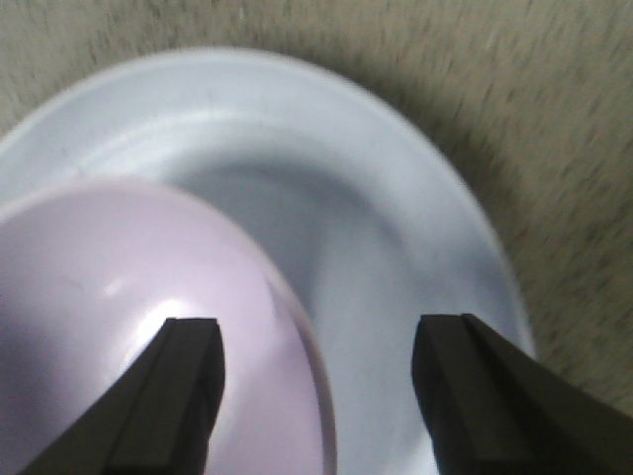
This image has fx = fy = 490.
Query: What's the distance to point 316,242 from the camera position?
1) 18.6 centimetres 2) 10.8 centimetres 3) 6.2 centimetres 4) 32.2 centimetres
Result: 1
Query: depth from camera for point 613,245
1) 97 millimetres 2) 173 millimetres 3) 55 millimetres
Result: 2
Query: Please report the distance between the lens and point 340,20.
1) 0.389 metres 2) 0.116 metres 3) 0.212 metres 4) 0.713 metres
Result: 3
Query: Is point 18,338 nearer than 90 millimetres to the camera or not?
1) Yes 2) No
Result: 2
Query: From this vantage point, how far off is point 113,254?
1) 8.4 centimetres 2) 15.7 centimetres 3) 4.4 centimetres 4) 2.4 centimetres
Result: 2
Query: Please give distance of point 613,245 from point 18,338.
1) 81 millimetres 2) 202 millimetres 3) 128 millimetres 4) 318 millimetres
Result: 2
